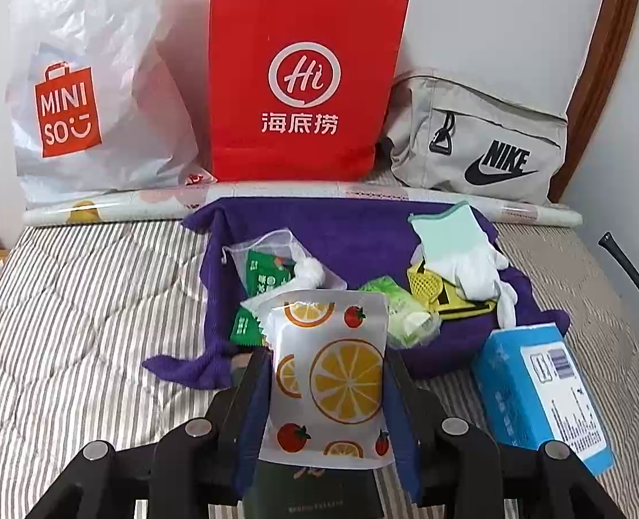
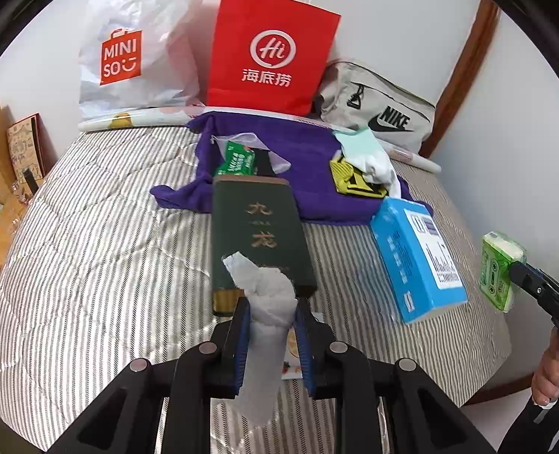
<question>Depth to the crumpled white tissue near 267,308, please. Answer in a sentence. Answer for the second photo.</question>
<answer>The depth is 0.106 meters.</answer>
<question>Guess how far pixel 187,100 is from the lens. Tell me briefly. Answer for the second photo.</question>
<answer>Maybe 0.374 meters.</answer>
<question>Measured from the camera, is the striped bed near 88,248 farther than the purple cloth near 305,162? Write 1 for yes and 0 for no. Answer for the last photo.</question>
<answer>0</answer>
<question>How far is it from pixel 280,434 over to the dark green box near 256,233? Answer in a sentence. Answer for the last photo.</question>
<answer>They're about 0.176 meters apart.</answer>
